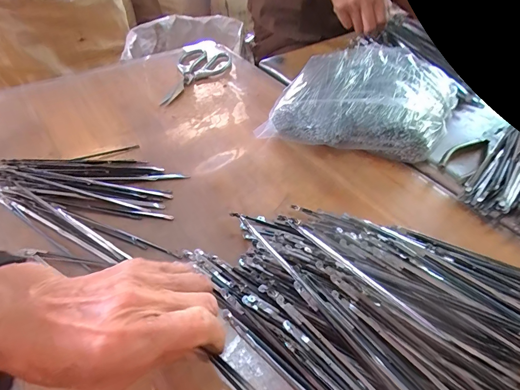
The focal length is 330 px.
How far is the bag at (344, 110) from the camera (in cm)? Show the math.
Edges: (286, 87), (451, 115)
Physical size ≈ 24.8 cm
Size in the image = √((451 - 286)² + (115 - 87)²) = 167 px
Distance from the camera = focal length · physical size / size in the image = 330 · 24.8 / 167 = 49.0 cm
